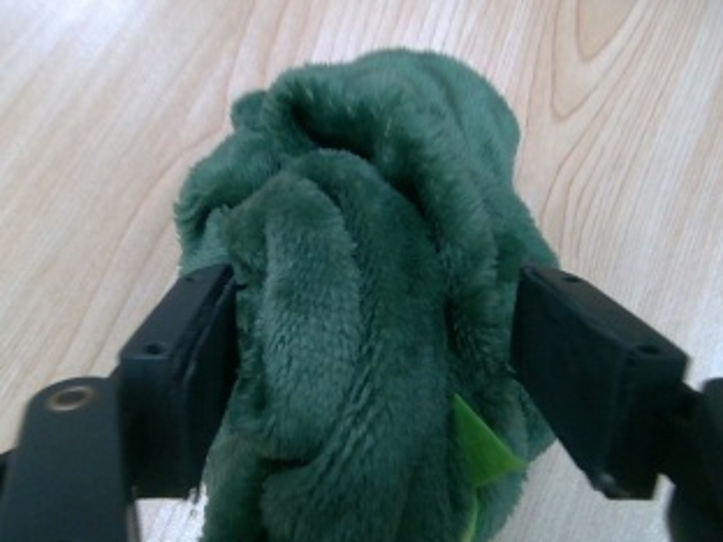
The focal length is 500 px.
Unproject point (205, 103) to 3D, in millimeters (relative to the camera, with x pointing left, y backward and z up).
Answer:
(61, -191, 65)

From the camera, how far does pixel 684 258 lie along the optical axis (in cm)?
17.6

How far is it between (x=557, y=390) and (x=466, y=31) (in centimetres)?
16.0

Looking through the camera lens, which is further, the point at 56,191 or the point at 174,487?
the point at 56,191

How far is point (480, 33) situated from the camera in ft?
0.649

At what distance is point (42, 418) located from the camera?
5.8cm

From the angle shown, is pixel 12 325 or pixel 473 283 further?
pixel 12 325

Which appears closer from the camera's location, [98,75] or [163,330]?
[163,330]

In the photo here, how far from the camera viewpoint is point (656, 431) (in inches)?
2.84

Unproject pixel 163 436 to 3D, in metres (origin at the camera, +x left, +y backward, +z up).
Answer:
(0.028, -0.068, -0.023)

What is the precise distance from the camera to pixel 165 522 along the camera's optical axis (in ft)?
0.509

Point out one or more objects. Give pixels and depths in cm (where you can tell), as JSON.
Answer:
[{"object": "cloth", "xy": [369, 306]}, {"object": "small bright green tag", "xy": [483, 448], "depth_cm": 8.5}]

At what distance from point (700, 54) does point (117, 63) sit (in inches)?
8.82

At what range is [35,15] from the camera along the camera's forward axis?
201mm

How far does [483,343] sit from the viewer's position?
0.093 m

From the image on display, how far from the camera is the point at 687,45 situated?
19.6cm

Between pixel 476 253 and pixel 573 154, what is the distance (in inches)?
4.58

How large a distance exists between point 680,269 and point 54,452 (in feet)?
0.614
